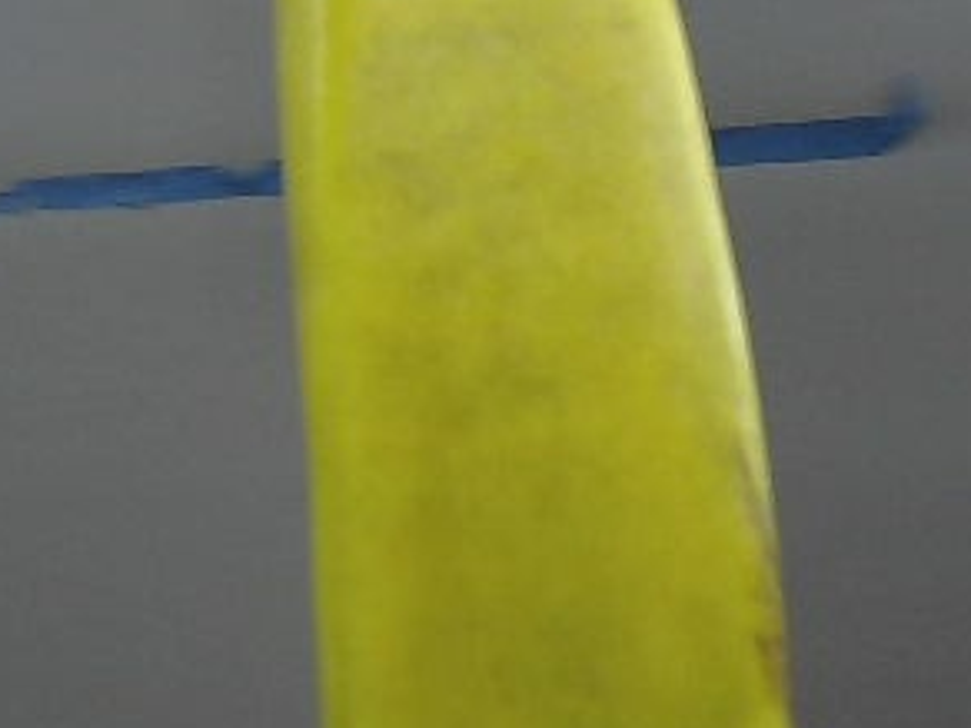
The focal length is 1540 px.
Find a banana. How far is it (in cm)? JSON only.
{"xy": [547, 546], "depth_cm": 11.6}
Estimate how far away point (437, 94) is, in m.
0.127
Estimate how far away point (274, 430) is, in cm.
41.0
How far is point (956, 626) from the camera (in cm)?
35.1
